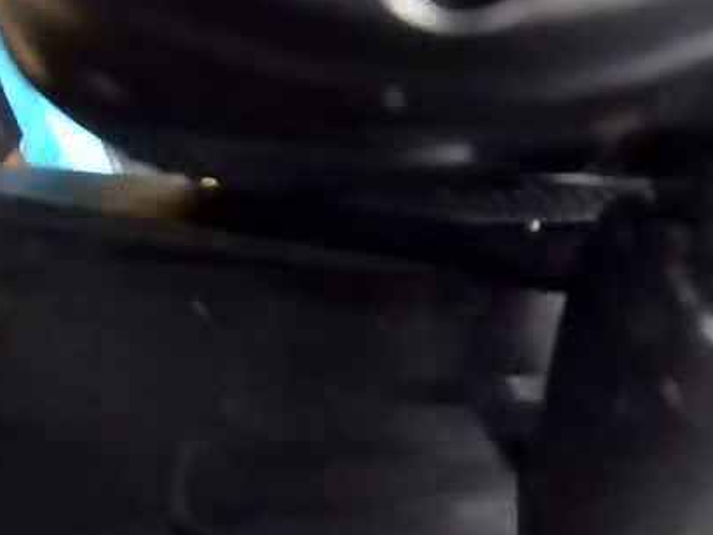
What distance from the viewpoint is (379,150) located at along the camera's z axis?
55 mm

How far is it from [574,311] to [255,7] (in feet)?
0.156

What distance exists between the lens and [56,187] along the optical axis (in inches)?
3.85

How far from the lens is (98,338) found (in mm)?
97

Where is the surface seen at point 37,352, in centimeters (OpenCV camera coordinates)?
(-5.3, 1.5, 9.9)

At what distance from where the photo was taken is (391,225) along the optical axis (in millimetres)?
81

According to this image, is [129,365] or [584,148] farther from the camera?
[129,365]

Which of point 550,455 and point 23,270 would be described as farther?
point 23,270

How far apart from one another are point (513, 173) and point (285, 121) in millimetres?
23

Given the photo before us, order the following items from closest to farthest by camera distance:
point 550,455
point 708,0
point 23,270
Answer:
point 708,0 → point 550,455 → point 23,270

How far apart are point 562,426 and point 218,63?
5.6cm

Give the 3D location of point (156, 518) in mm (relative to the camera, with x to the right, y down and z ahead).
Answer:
(-36, 46, 99)

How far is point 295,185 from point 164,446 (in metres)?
0.060

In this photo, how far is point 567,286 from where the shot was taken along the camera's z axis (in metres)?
0.077

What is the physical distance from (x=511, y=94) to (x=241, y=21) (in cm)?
2.4

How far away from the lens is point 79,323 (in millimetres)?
96

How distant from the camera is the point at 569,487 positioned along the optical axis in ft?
0.205

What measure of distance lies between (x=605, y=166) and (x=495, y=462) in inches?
2.42

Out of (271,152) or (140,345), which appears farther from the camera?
(140,345)

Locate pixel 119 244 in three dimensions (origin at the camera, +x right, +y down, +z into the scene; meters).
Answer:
(-0.036, -0.003, 0.092)

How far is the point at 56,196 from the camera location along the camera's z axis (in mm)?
95

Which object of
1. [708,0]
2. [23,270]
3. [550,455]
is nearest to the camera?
[708,0]

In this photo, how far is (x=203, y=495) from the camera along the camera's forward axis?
9.8 centimetres
